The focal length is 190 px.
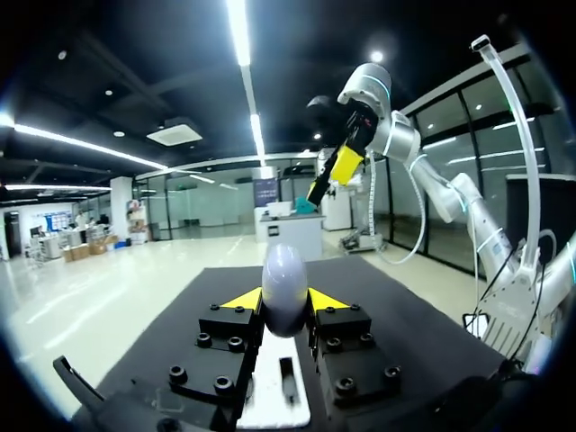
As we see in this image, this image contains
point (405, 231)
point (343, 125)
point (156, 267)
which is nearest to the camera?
point (343, 125)

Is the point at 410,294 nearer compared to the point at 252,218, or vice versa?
the point at 410,294

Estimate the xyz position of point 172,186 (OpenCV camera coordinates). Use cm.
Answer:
(-362.2, -99.6, 493.7)

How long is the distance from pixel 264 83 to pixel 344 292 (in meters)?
2.813

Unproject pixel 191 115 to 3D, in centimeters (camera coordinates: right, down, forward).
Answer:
(-177.7, -185.0, 268.0)

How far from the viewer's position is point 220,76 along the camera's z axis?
1.893 meters

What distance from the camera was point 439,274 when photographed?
1754 mm

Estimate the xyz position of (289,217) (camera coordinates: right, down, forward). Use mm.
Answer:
(-23, -30, 2899)

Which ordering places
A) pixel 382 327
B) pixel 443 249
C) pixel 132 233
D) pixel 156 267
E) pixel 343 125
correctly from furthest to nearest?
pixel 132 233 > pixel 156 267 > pixel 443 249 > pixel 382 327 > pixel 343 125

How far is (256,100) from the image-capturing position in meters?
2.609

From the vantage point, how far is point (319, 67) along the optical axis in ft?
6.263

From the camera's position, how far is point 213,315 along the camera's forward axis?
0.072 metres

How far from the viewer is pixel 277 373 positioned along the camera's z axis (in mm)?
218

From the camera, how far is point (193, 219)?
5.035m

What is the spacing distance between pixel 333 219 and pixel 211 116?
3.646 metres

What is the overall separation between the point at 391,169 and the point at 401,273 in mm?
2143

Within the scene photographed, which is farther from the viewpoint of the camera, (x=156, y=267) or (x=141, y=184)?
(x=141, y=184)

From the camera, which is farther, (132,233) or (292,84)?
(132,233)

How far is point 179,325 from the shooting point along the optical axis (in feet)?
1.092

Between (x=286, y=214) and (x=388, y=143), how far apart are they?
107.71 inches

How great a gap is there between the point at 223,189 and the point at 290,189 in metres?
1.884

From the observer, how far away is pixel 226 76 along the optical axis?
6.260 ft

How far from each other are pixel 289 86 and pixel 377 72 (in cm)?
266.0
